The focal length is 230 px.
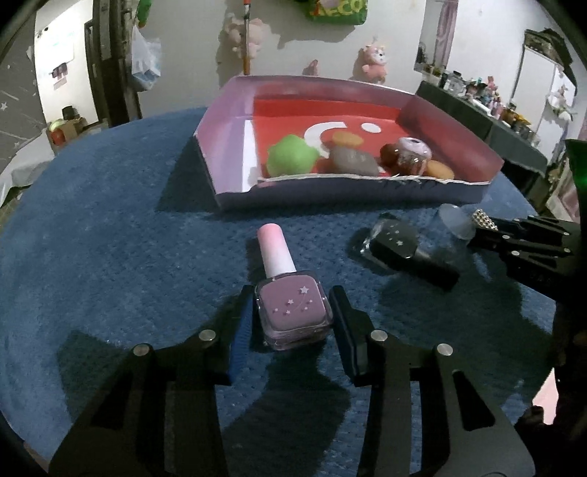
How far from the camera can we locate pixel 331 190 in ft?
0.540

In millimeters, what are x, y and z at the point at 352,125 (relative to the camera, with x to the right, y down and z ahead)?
(94, -168, 314)

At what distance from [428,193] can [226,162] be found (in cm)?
20.2

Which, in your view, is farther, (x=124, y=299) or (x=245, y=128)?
(x=245, y=128)

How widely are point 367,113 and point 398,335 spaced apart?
345 mm

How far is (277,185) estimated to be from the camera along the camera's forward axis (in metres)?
0.150

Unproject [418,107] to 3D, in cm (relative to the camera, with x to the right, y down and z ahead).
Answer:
(22.3, -22.1, 30.5)

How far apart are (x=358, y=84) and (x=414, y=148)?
0.511 feet

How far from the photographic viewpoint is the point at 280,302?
0.348 feet

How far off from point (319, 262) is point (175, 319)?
0.100 meters

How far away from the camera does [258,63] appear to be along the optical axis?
0.998m

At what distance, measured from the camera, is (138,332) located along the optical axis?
0.106 meters

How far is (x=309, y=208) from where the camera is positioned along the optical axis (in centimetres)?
18.4

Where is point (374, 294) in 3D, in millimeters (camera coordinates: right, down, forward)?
(54, 39, 136)

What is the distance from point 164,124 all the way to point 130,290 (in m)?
0.309

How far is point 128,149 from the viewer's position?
0.826ft

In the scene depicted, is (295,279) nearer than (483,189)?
Yes

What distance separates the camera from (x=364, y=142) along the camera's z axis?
0.916ft

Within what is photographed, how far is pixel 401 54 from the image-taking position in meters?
0.980

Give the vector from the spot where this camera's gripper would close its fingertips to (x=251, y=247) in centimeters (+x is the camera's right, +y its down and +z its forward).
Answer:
(-2.7, -2.5, 2.5)

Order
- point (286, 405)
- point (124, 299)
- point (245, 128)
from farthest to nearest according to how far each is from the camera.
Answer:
point (245, 128)
point (124, 299)
point (286, 405)

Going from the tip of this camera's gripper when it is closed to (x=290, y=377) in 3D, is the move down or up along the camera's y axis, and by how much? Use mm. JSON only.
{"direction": "down", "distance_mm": 40}

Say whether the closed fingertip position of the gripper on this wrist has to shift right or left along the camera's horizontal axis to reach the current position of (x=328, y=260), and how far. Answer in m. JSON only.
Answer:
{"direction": "right", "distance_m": 0.025}

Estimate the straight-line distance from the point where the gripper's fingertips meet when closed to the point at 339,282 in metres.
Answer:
0.033

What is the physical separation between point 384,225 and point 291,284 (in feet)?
0.267

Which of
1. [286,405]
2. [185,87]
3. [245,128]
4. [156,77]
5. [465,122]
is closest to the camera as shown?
[286,405]

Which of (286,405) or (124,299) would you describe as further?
(124,299)
